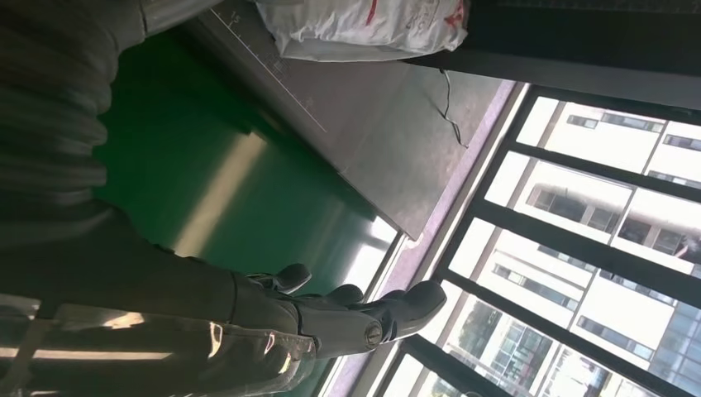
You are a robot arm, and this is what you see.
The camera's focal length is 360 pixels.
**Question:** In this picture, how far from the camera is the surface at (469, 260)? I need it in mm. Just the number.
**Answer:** 2343

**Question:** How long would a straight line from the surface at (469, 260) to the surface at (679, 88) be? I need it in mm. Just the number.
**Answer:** 2229

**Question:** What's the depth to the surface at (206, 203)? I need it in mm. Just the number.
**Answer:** 378

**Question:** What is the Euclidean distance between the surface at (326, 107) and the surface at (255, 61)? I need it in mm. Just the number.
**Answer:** 89

